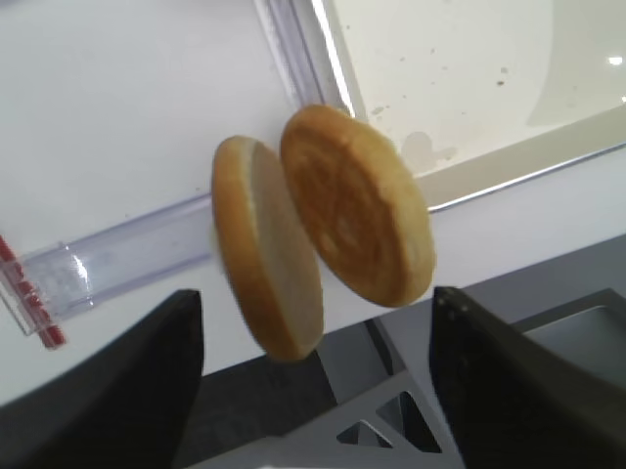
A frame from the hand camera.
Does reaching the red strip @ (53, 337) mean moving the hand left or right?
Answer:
Left.
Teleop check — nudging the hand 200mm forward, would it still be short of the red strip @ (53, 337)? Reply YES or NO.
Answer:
NO.
